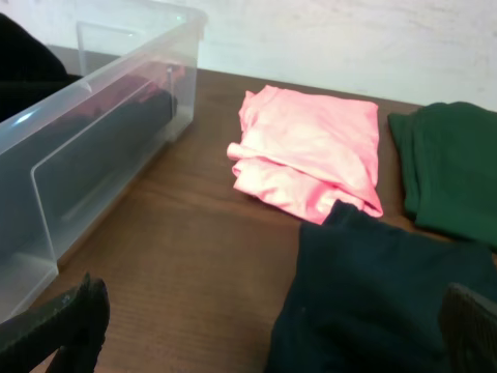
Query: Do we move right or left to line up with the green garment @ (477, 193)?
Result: Right
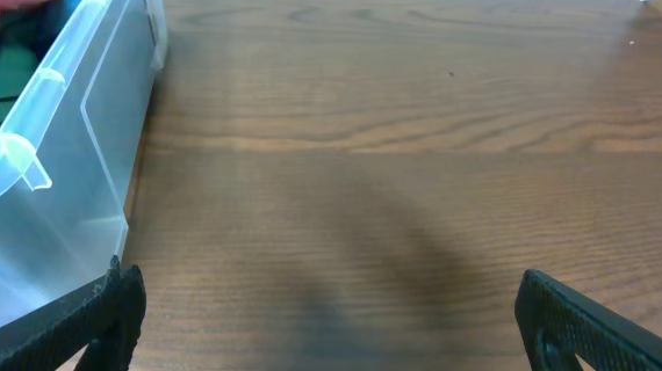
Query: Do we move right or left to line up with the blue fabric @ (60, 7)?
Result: Left
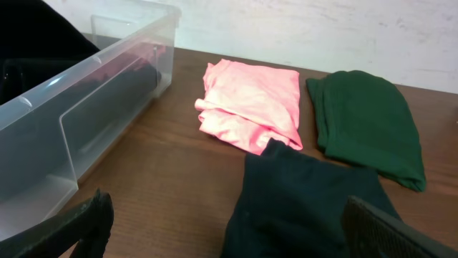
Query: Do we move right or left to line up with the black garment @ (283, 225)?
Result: Right
